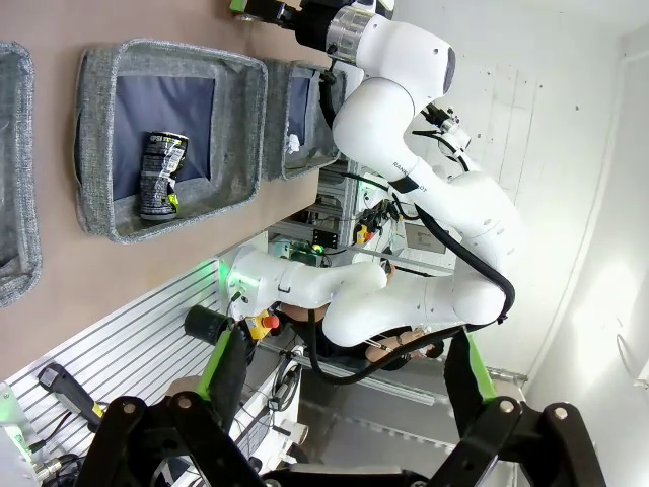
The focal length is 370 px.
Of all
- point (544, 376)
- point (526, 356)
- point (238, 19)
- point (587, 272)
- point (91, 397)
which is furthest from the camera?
point (526, 356)

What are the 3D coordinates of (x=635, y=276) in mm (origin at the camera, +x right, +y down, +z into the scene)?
(2136, 190, 1920)

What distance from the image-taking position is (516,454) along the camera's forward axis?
0.287ft

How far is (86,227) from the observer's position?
0.37 m

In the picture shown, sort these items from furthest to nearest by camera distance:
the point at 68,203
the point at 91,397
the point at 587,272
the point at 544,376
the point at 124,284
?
the point at 544,376
the point at 587,272
the point at 91,397
the point at 124,284
the point at 68,203

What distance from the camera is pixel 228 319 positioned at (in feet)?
2.87

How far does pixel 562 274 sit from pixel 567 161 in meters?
1.10

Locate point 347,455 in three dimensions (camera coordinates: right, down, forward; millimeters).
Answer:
(169, 1886, 3012)

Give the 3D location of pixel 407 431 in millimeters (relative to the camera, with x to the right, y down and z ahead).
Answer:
(760, 1771, 3220)

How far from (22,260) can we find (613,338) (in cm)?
301.4

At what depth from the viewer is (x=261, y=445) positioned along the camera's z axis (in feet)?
3.76

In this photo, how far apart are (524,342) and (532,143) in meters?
2.09

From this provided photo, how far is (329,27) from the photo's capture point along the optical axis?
44.6 centimetres

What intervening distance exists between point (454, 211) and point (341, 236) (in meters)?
1.51

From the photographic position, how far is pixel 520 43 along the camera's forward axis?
2.65 meters

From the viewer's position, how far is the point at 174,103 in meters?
0.46

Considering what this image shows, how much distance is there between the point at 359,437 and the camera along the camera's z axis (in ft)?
10.37

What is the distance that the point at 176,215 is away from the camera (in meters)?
0.47

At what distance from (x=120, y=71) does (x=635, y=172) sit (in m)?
3.20

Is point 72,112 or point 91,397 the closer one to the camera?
point 72,112

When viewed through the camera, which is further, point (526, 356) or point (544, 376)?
point (526, 356)

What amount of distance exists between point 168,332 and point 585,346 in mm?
3089

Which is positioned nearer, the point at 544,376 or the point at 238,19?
the point at 238,19
